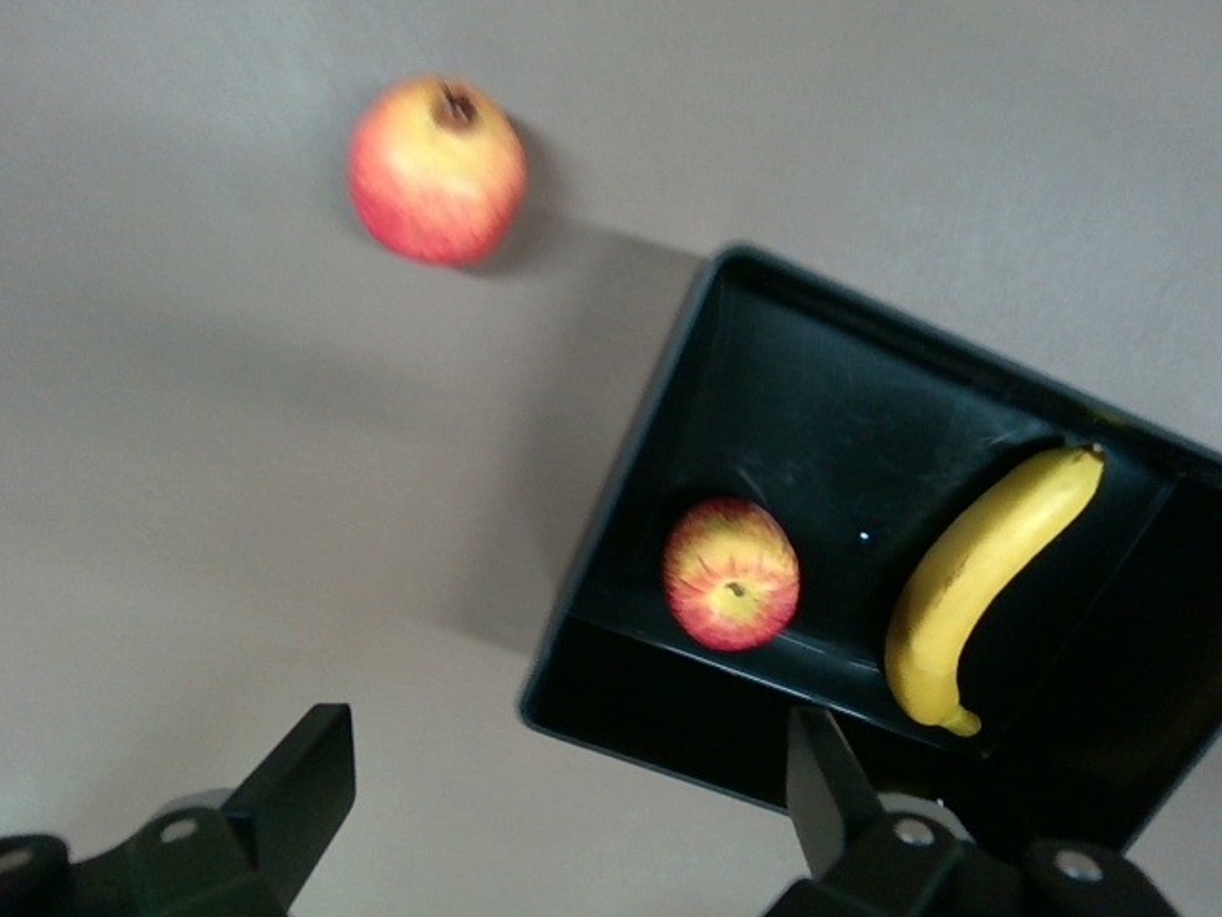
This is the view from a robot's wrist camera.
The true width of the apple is 0.068 meters.
